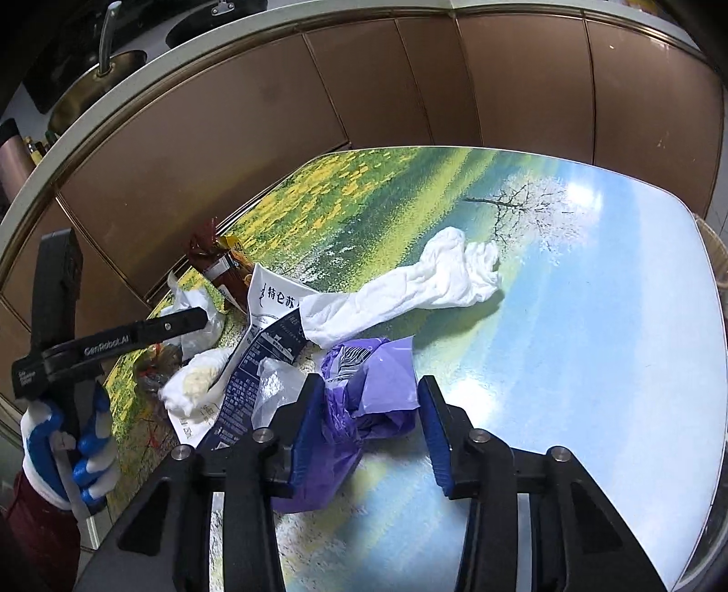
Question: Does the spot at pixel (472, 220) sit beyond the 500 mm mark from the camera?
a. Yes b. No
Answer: b. No

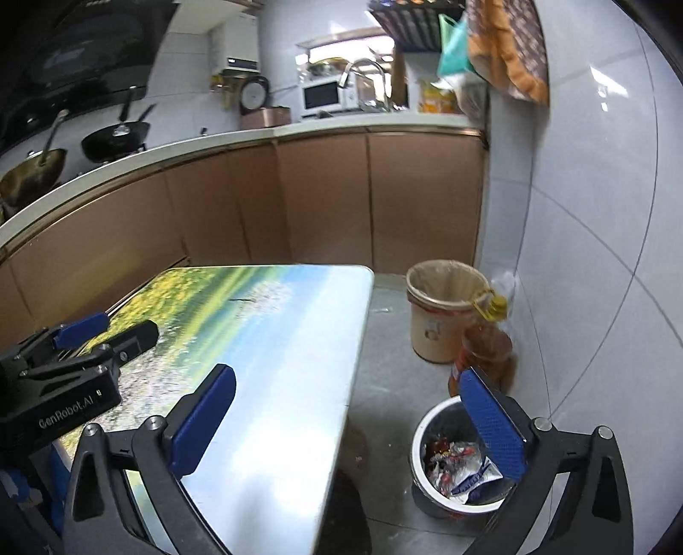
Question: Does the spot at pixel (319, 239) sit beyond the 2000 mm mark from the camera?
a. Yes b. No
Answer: b. No

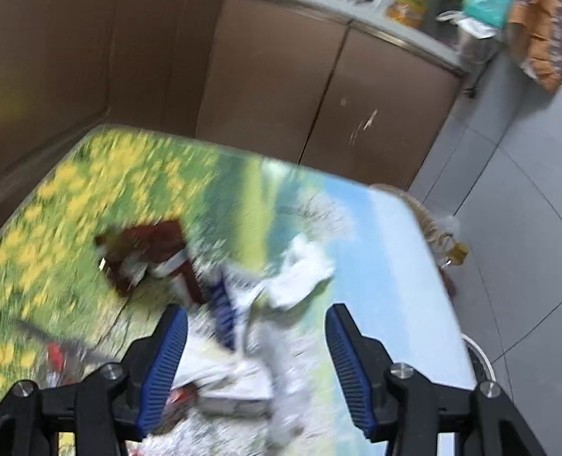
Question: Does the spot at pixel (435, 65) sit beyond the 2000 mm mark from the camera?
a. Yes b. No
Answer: b. No

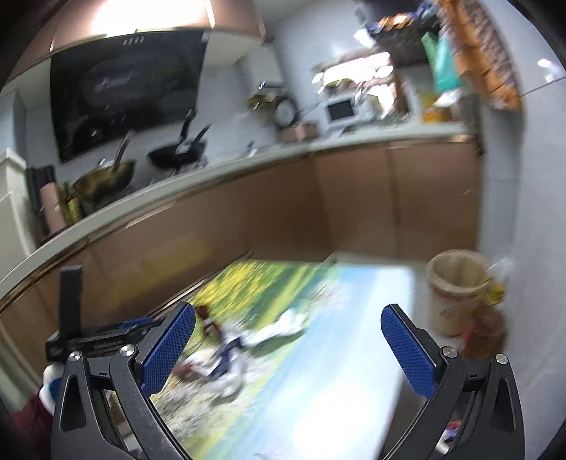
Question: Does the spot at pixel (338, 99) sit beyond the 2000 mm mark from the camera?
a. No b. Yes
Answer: a. No

